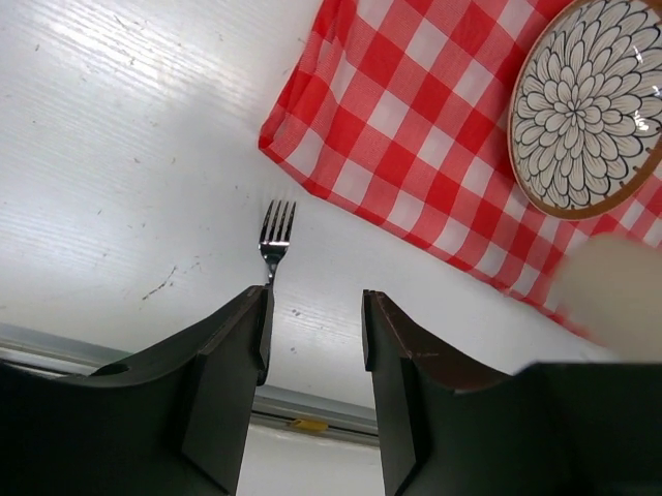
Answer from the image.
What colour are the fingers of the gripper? The fingers of the gripper are black.
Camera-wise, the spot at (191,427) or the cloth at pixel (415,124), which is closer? spot at (191,427)
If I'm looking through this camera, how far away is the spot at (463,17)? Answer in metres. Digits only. 0.336
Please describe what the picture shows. The picture shows a gripper above a scuffed, pale surface on which there are a metal fork, a red and white checked cloth and a round dish with a petal pattern, with a blurred pale object at the right edge.
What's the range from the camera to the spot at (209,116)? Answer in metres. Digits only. 0.310
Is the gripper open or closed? The gripper is open.
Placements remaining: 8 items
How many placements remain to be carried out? 8 items remain.
